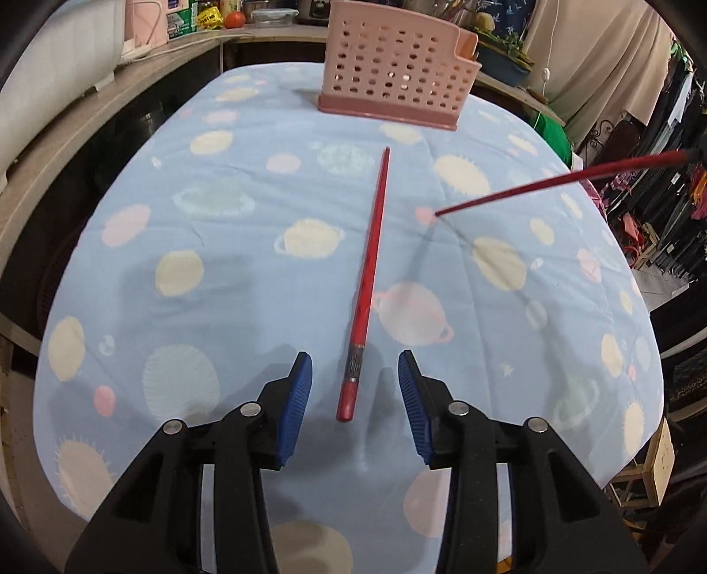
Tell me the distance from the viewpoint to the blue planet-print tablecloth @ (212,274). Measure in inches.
5.9 in.
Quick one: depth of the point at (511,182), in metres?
0.265 m.
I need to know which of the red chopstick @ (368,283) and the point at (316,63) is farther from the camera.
The point at (316,63).
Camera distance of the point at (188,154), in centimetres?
20.4 cm.
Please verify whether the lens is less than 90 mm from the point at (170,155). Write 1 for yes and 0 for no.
0
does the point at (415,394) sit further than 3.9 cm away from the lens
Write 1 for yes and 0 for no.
1
